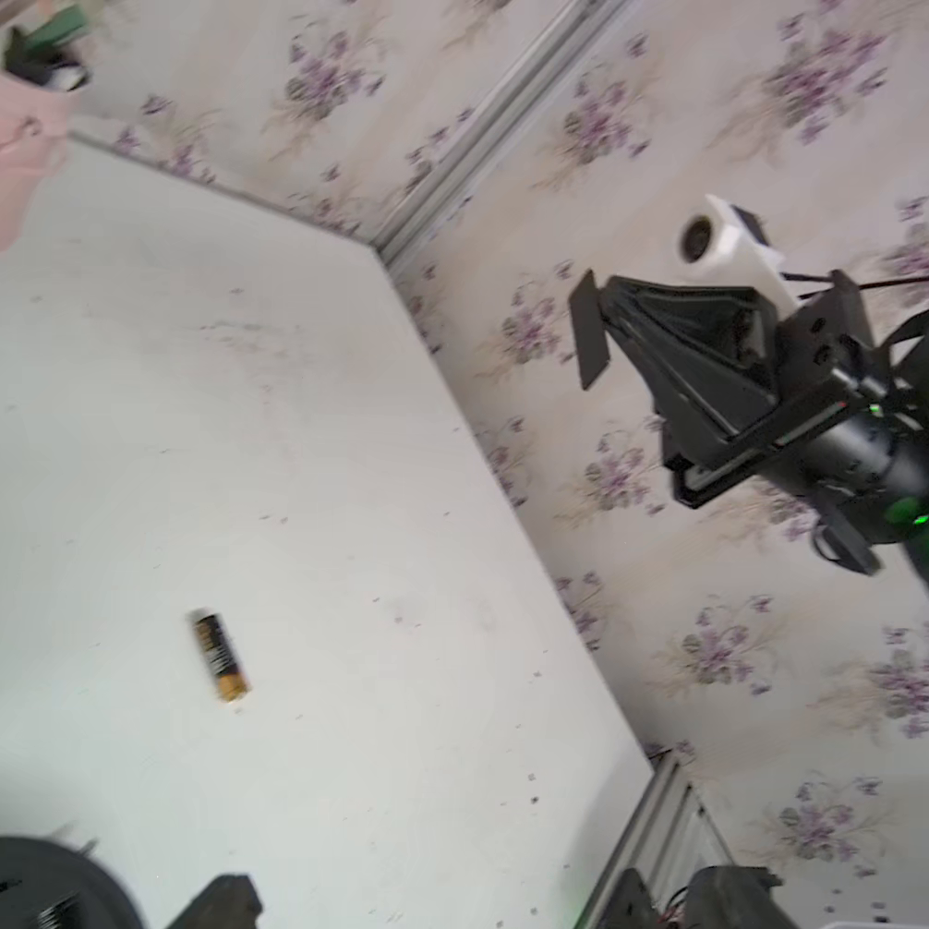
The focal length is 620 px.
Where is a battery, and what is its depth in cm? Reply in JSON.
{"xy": [221, 659], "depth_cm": 37.2}
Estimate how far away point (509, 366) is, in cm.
83.6
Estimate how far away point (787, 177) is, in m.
0.651
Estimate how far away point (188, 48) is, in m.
0.525
